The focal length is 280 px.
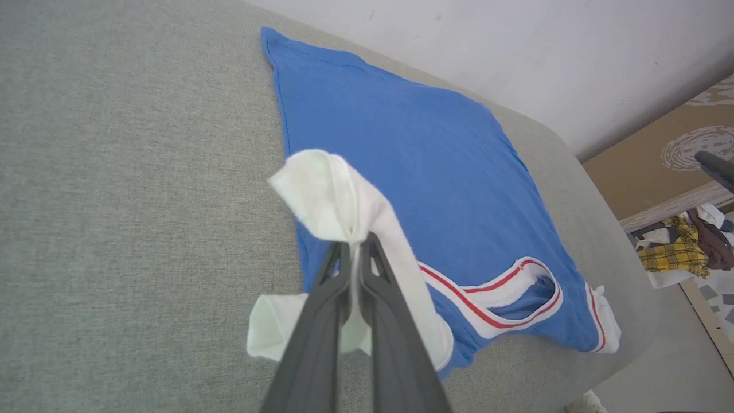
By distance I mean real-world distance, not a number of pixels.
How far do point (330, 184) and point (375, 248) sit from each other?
25 millimetres

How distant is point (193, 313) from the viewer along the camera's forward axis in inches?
6.05

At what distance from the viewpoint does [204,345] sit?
0.151 metres

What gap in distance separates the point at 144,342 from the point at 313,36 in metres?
0.356

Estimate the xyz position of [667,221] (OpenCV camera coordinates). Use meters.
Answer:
(1.331, 0.101, 1.182)

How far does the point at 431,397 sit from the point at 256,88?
26.2cm

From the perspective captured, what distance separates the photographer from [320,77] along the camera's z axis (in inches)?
11.74

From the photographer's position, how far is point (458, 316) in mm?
198

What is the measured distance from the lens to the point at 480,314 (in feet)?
0.680

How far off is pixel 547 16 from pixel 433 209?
1.930 feet

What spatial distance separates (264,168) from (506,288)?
0.771ft

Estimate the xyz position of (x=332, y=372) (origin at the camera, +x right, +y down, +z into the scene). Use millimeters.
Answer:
(-7, 36, 57)

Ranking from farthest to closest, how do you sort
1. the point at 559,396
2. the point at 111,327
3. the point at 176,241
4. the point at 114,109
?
the point at 559,396
the point at 114,109
the point at 176,241
the point at 111,327

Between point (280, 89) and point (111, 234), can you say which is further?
point (280, 89)

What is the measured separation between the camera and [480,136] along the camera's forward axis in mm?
396

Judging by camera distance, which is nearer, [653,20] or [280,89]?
[280,89]

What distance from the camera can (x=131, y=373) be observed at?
134 millimetres

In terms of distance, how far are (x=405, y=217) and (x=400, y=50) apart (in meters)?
0.473

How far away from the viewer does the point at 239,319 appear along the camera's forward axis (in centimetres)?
16.3

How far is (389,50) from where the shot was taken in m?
0.584

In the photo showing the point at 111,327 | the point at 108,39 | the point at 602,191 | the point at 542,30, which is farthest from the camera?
the point at 602,191

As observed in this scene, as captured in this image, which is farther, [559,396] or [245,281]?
[559,396]

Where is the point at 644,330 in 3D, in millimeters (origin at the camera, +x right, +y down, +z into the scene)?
(437, 207, 419)
